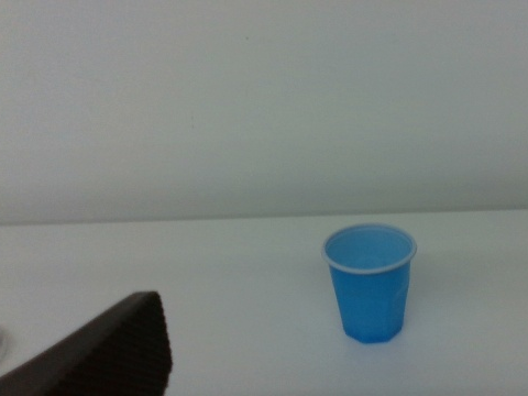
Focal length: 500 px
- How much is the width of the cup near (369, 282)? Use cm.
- Approx. 5.7 centimetres.
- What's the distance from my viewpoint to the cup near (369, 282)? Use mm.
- Approx. 343 millimetres.
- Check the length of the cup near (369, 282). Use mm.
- Approx. 89 millimetres.
